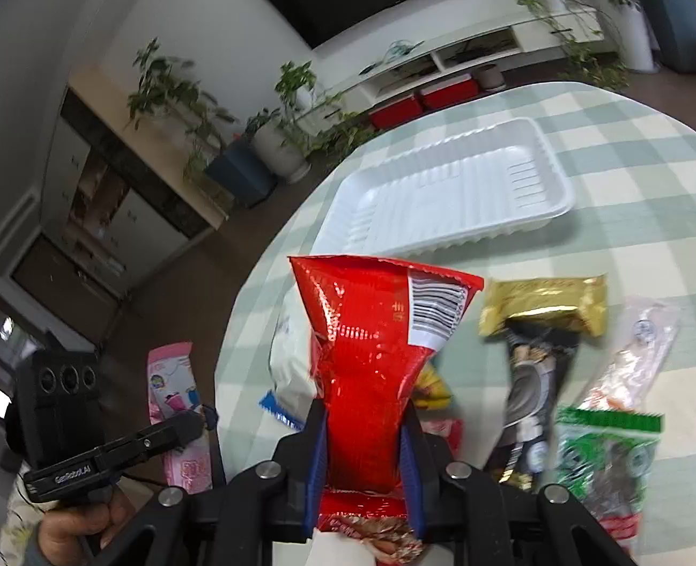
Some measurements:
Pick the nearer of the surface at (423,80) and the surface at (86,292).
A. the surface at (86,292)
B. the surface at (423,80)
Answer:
B. the surface at (423,80)
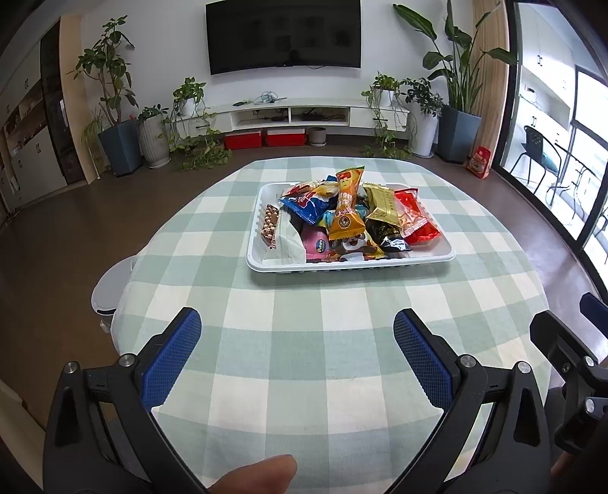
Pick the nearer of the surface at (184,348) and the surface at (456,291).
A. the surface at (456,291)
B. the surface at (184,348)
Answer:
B. the surface at (184,348)
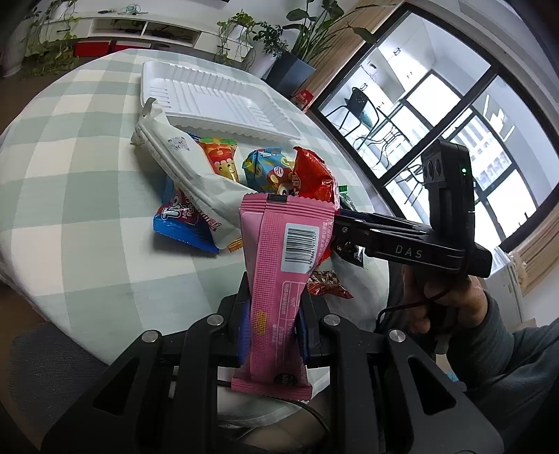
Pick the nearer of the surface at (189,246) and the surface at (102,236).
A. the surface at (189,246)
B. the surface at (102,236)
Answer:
B. the surface at (102,236)
